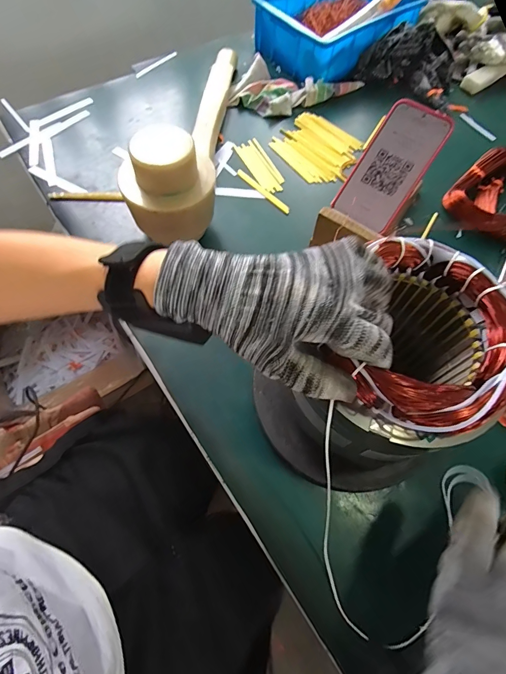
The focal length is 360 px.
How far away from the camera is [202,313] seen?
0.222m

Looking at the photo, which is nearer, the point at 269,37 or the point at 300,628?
the point at 269,37

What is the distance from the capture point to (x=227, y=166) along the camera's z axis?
0.541m

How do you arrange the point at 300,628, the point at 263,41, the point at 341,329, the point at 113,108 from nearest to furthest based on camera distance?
the point at 341,329 → the point at 113,108 → the point at 263,41 → the point at 300,628

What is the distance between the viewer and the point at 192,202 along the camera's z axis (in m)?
0.393

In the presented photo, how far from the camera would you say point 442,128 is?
43.5 centimetres

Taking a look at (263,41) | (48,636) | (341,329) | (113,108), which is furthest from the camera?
(263,41)

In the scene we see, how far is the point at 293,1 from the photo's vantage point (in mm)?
667

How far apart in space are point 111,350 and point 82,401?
38.3 centimetres

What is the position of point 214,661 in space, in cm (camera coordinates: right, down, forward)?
(-4.4, 36.4, 42.5)

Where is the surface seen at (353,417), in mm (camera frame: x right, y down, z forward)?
(67, 53, 243)

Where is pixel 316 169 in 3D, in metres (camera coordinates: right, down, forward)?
(0.100, -0.265, 0.547)

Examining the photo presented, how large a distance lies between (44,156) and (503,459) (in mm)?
702

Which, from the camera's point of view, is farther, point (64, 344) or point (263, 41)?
point (64, 344)

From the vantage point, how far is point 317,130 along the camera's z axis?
0.587 meters

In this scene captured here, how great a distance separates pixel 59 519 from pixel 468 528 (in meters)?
0.411

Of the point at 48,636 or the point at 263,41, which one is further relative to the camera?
the point at 263,41

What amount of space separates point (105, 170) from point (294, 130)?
318 millimetres

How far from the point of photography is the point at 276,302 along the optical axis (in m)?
0.207

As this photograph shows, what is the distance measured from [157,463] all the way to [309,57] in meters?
0.714

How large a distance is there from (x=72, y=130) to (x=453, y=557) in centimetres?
71.1

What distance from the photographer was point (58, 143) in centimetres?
53.4

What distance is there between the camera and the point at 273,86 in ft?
2.009
